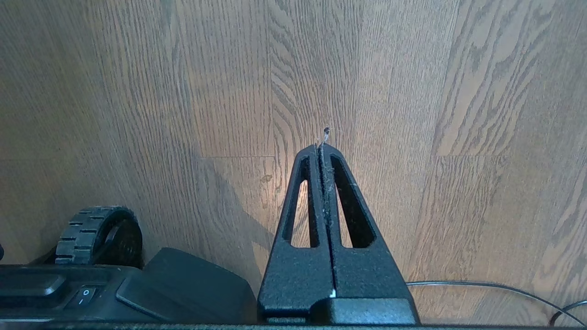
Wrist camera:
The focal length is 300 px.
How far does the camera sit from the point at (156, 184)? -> approximately 511mm
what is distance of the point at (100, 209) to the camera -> approximately 470mm
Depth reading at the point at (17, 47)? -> approximately 424mm
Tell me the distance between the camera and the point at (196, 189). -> approximately 513mm
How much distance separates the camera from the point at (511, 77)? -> approximately 418mm
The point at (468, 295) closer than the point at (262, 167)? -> no
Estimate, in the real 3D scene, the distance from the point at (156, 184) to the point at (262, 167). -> approximately 189mm
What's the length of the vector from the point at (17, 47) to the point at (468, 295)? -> approximately 873mm
